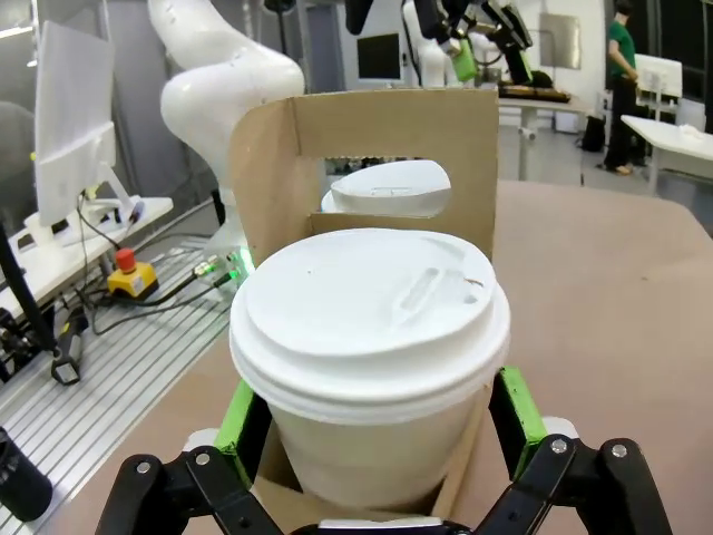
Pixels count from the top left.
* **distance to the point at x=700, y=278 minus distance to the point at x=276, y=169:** 22cm
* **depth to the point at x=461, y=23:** 33cm
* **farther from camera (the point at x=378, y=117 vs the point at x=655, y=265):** The point at x=655, y=265
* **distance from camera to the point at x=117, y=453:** 26cm
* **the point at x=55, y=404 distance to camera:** 50cm
